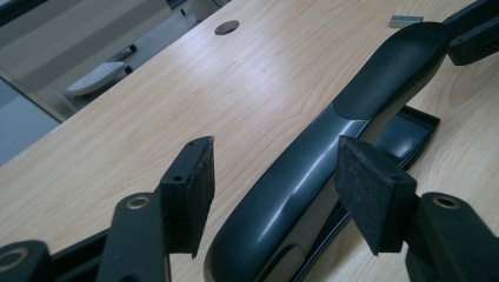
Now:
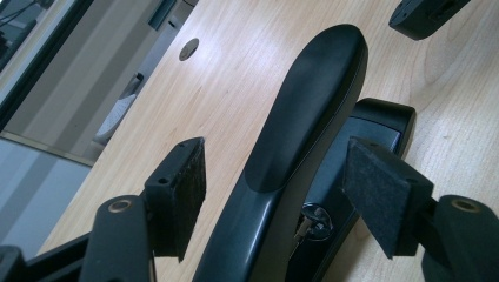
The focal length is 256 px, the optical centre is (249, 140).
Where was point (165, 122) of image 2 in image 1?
[189, 81]
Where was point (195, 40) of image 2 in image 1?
[235, 22]
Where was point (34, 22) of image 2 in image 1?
out of view
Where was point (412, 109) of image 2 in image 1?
[439, 119]
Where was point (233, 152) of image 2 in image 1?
[263, 120]
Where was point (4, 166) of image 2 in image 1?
out of view
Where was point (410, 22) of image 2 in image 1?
[461, 47]
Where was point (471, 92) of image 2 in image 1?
[485, 118]
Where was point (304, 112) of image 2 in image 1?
[398, 70]
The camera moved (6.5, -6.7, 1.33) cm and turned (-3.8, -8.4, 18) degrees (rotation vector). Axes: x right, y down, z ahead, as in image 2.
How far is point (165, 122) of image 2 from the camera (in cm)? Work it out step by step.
In image 1: (189, 81)
Lens distortion: small
Corrected for the turn = (189, 81) rotated by (3.8, 8.4, -18) degrees = (209, 81)
Shift in x = 209 - 165 = 44 px
Pixels from centre = 209 - 249 = -40 px
Depth = (focal length * move right - pixels from centre * move ahead) / shift = (256 * 6.5 - (-40) * 1.33) / 44 = (1664 - (-53.2)) / 44 = 1717.2 / 44 = 39.0 cm
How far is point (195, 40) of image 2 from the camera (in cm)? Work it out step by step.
In image 1: (235, 22)
Lens distortion: small
Corrected for the turn = (235, 22) rotated by (3.8, 8.4, -18) degrees = (233, 7)
Shift in x = 233 - 195 = 38 px
Pixels from centre = 233 - 249 = -16 px
Depth = (focal length * move right - pixels from centre * move ahead) / shift = (256 * 6.5 - (-16) * 1.33) / 38 = (1664 - (-21.28)) / 38 = 1685.28 / 38 = 44.3 cm
